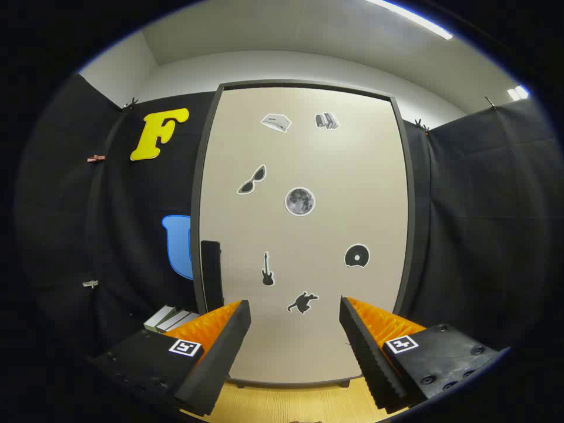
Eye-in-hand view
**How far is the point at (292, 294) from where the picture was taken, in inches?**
11.2 inches

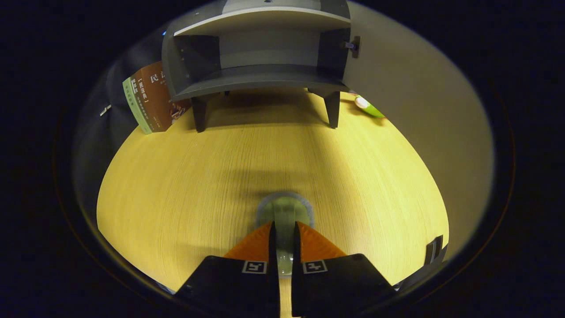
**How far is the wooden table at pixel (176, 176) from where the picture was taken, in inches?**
7.8 inches

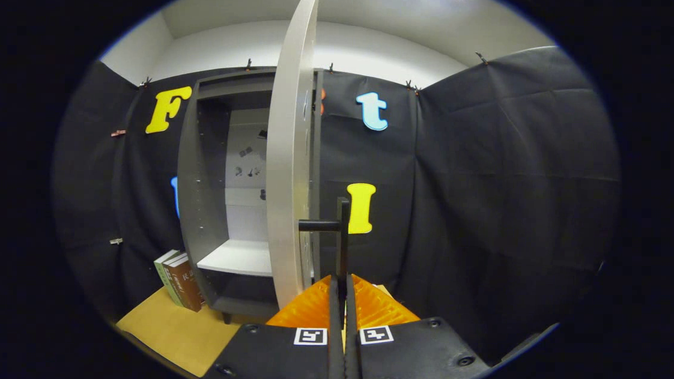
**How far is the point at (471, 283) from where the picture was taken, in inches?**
29.5 inches

